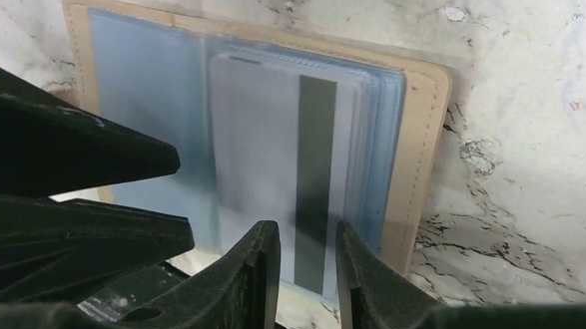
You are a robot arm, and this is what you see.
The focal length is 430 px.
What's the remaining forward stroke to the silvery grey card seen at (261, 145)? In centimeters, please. 2.6 cm
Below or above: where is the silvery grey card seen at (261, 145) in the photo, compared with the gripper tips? Above
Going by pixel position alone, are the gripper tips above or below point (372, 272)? Above
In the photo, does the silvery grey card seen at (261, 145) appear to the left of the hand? Yes
